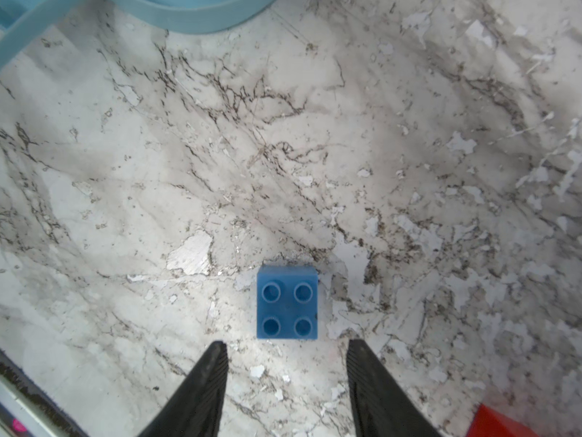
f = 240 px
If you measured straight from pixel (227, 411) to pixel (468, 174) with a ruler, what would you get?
193 mm
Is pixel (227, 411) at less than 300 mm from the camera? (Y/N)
Y
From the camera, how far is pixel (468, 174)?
146 mm
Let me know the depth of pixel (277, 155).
143 mm
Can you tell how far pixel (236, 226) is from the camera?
144 mm
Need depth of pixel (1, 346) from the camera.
142 mm
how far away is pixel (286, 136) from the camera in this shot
143 mm
